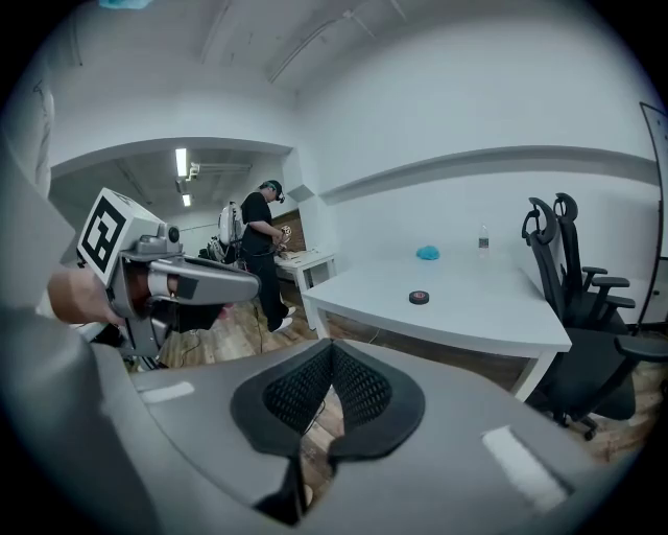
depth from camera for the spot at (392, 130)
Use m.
It's roughly 1.065 metres from the lens.
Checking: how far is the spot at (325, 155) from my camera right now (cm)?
Close to 160.1 centimetres.
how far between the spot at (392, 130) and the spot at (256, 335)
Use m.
2.475 metres
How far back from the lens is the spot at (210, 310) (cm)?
Somewhere near 15.4 centimetres.
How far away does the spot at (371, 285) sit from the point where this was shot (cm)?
73.2 centimetres or so.
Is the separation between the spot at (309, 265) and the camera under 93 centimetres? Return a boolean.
False
